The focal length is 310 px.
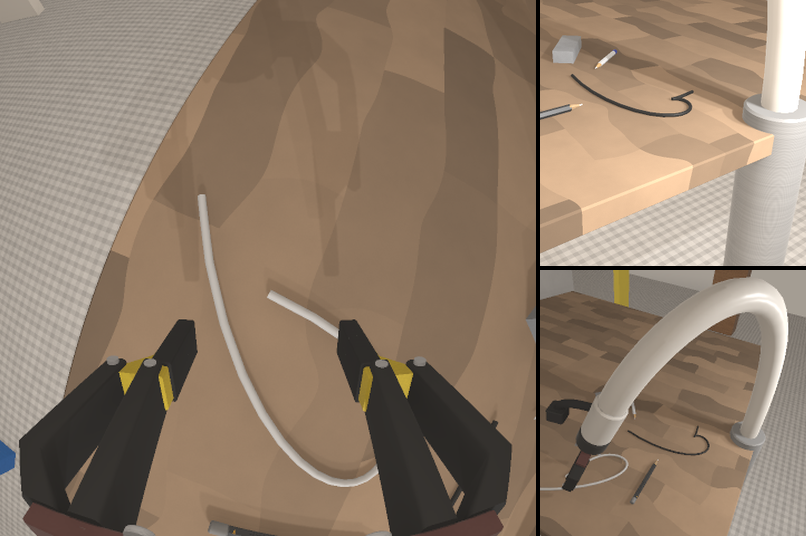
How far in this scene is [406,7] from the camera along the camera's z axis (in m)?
0.219

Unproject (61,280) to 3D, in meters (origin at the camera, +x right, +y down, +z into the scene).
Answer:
(-0.769, 0.048, 0.980)

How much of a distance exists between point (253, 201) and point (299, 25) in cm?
17.4

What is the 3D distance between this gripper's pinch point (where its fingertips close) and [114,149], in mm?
1220

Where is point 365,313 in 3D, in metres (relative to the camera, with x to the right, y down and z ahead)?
(0.056, 0.026, 0.169)

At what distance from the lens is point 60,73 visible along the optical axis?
115.3 cm

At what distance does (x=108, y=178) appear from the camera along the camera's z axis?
104.6cm

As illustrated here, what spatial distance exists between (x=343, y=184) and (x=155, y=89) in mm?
1289

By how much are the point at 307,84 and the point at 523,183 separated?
0.191 m

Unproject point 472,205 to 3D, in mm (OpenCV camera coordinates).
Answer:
(144, -43, 181)

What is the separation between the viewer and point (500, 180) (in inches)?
7.32

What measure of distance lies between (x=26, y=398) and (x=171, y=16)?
1.949 metres

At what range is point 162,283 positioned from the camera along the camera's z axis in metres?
0.170

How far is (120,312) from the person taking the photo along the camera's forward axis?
16.7cm

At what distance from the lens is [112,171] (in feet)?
3.449

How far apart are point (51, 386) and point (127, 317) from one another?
1.128 meters

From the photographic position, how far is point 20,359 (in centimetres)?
92.5

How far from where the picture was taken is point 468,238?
17.7 cm

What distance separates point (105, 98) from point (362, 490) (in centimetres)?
153.2
